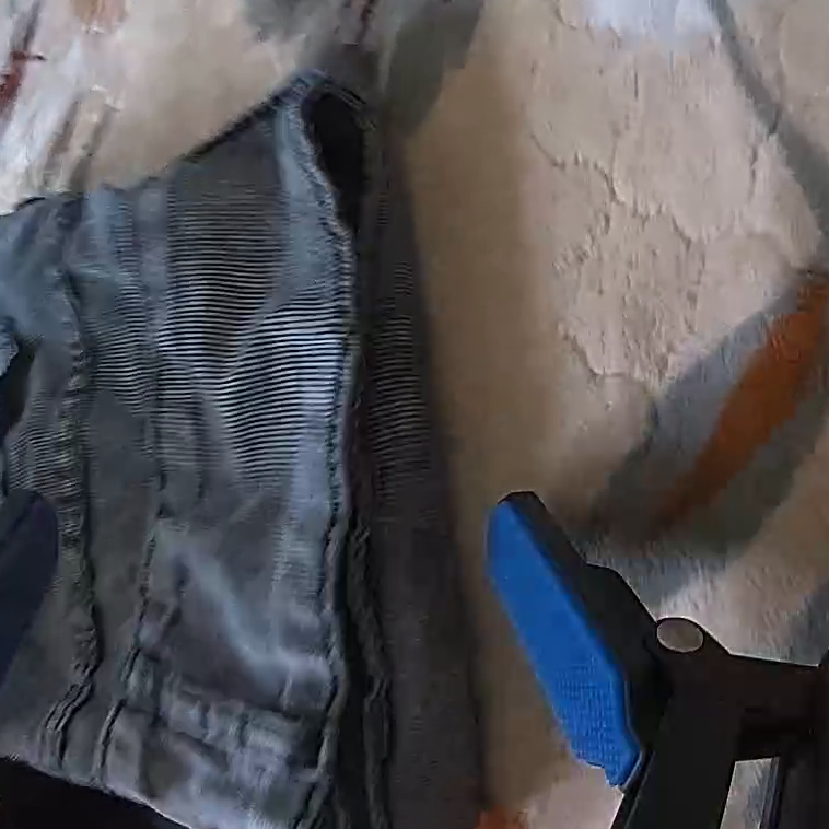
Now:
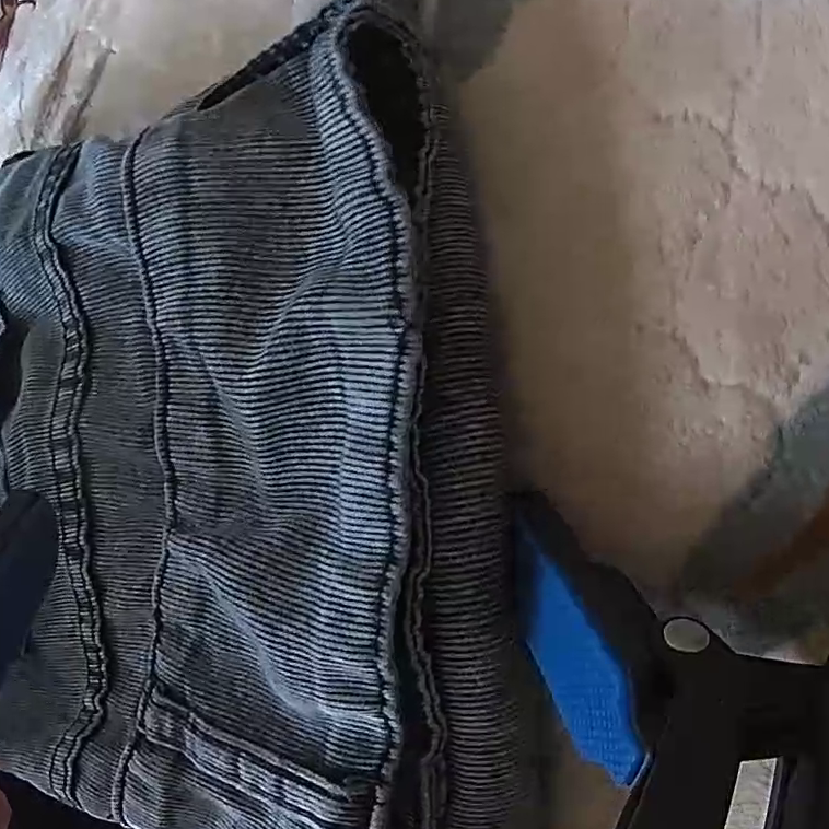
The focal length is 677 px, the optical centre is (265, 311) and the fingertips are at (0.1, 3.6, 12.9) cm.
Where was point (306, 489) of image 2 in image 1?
[270, 470]
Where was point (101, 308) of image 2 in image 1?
[104, 329]
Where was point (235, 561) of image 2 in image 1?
[211, 537]
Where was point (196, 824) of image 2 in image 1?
[169, 778]
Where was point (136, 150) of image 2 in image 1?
[137, 195]
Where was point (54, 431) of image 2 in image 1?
[57, 435]
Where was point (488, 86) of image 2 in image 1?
[425, 140]
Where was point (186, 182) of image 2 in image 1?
[177, 222]
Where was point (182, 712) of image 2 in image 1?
[160, 674]
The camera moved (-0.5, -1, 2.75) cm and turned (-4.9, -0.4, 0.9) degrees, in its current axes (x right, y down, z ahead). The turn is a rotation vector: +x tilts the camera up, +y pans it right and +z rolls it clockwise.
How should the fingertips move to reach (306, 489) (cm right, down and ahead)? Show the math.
Match in image 1: (270, 470)
Lens distortion: small
Without the rotation = (270, 470) rotated by (4.9, 0.4, -0.9) degrees = (277, 410)
Shift in y = 410 - 489 = -79 px
Pixels from centre = 410 - 311 = 99 px
Depth = (focal length × move down - pixels from centre × move ahead) / shift = (677 × (-1) - 99 × 2.75) / (-79) = (-677 - 272.25) / (-79) = -949.25 / (-79) = 12.0 cm
Right of the camera = (x - centre x) × depth / focal length = (306 - 265) × 12.0 / 677 = 0.7 cm
Down from the camera = (y - centre y) × depth / focal length = (489 - 311) × 12.0 / 677 = 3.2 cm
Offset = (right, down, depth) - fingertips = (0.7, 3.2, 12.0) - (0.1, 3.6, 12.9) = (0.6, -0.4, -0.9) cm
Between the fingers? yes
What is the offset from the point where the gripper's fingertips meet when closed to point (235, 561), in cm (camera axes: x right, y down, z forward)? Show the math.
Match in image 1: (211, 537)
Lens distortion: small
Without the rotation = (211, 537) rotated by (4.9, 0.4, -0.9) degrees = (220, 475)
Shift in y = 475 - 561 = -86 px
Pixels from centre = 475 - 311 = 164 px
Depth = (focal length × move down - pixels from centre × move ahead) / shift = (677 × (-1) - 164 × 2.75) / (-86) = (-677 - 451) / (-86) = -1128 / (-86) = 13.1 cm
Right of the camera ≈ -0.6 cm
Down from the camera ≈ 5.1 cm
Offset = (right, down, depth) - fingertips = (-0.6, 5.1, 13.1) - (0.1, 3.6, 12.9) = (-0.7, 1.5, 0.2) cm
Between the fingers? maybe
